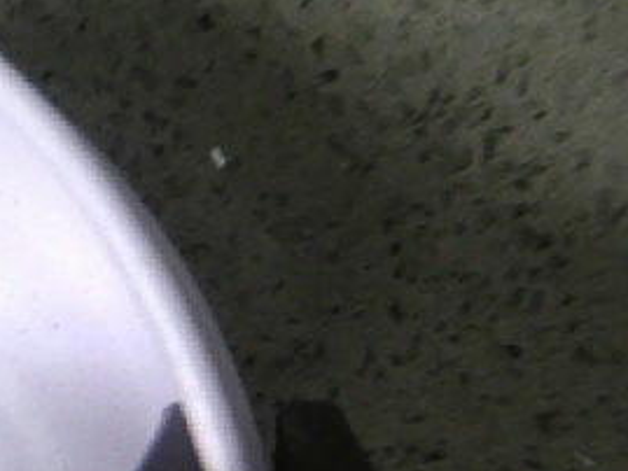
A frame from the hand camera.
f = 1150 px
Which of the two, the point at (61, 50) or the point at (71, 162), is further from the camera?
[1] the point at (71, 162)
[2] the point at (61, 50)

2

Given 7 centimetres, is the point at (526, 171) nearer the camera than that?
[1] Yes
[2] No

2

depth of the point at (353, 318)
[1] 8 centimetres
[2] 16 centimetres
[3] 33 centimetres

2

